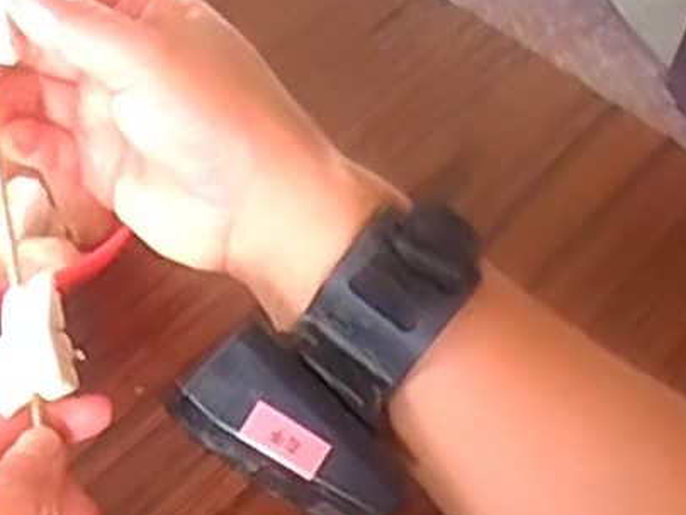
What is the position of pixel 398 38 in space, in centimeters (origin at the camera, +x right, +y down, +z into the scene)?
(2.4, -9.3, 51.2)

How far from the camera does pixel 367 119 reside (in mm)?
510

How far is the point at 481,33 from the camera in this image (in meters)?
0.50

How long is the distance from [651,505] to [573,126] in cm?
21.3

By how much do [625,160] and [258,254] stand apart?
194mm

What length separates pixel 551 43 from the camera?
5.563ft

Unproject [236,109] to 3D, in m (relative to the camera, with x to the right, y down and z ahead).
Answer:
(-0.031, -0.042, 0.337)

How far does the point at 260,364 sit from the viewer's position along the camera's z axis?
0.32m

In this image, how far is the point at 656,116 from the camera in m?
1.60

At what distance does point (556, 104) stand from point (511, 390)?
0.642 feet

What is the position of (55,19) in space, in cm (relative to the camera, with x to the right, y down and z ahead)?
(-8.4, -6.9, 34.5)

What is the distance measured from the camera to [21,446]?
302 mm

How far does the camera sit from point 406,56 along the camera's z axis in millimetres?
509

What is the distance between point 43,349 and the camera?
1.044 feet

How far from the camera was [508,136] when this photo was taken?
0.49 metres
